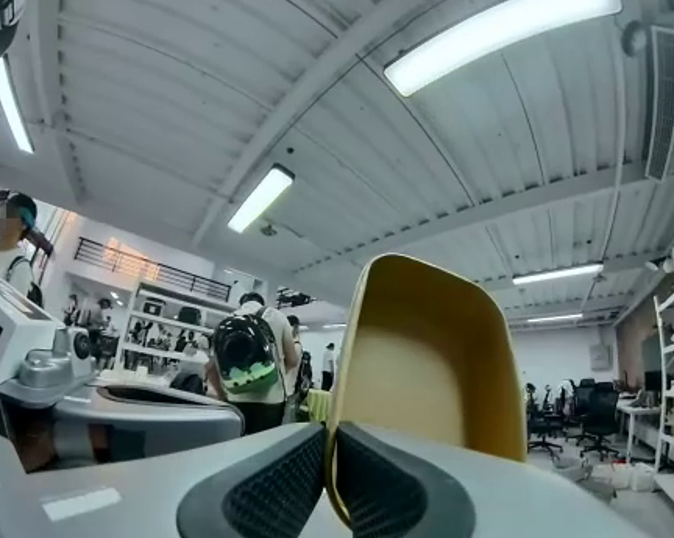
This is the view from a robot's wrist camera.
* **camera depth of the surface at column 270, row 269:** 447.0 centimetres
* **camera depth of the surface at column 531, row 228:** 243.6 centimetres
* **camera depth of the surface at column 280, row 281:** 452.6 centimetres
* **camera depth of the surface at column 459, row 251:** 323.5 centimetres
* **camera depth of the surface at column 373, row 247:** 325.5 centimetres
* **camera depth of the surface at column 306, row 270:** 440.2 centimetres
